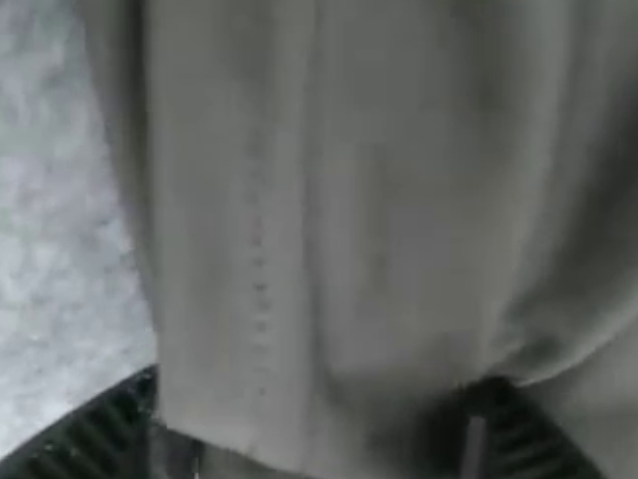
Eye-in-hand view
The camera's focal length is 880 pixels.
### What's nearer the camera in this picture, the spot at pixel (423, 454) or the spot at pixel (20, 91)?
The spot at pixel (20, 91)

### How far from the spot at pixel (509, 346) is the spot at pixel (114, 324)?
Around 2.1 in

### Is the spot at pixel (77, 214) more distant from the camera than 2 in? Return a boolean.
True

### What's the length of the vector from the spot at pixel (20, 91) to the spot at pixel (546, 332)?
Around 2.9 in

### Need depth of the spot at pixel (228, 407) from the camera.
Around 4.5 in

### What is the depth value of the spot at pixel (509, 346)?
Around 4.8 in

